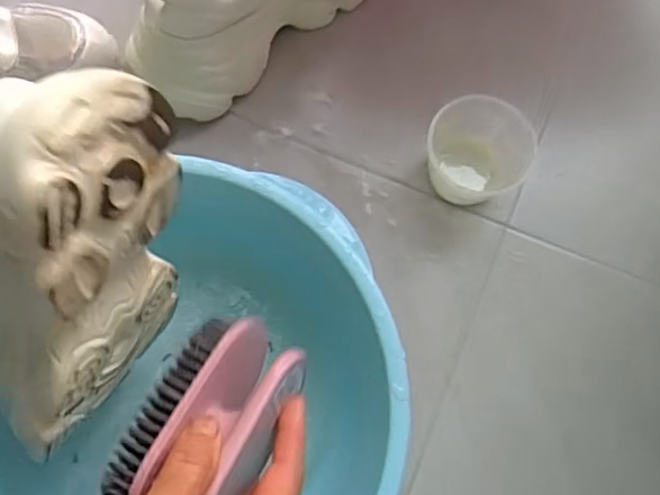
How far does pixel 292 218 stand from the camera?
1.379 feet

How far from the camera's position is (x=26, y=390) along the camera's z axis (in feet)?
1.09

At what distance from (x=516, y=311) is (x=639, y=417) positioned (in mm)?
110

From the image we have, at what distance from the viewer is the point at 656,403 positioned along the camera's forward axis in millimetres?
492

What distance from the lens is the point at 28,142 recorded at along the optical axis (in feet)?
0.79

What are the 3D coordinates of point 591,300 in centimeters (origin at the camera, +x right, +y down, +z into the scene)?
(19.3, 3.9, 50.5)

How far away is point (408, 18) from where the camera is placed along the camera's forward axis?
0.58 metres

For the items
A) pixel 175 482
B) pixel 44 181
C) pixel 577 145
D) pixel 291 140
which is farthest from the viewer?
pixel 577 145

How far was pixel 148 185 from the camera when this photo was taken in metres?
0.31

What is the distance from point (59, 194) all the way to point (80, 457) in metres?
0.27

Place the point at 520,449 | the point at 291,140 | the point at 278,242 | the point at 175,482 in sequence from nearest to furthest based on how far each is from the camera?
the point at 175,482 < the point at 278,242 < the point at 520,449 < the point at 291,140

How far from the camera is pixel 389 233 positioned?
1.728ft

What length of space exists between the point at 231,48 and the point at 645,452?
1.344 feet

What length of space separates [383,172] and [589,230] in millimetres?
187

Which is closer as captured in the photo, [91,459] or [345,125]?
[91,459]

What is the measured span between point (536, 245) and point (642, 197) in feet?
0.45

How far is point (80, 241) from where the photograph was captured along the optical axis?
0.27 meters

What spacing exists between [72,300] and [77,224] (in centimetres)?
4.1

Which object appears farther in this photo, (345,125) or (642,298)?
(345,125)

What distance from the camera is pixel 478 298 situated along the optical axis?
0.51 meters

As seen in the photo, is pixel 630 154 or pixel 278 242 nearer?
pixel 278 242

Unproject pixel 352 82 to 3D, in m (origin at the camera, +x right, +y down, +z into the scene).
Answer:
(0.019, -0.139, 0.566)

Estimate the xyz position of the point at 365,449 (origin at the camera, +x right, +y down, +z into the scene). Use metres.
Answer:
(0.022, 0.123, 0.410)
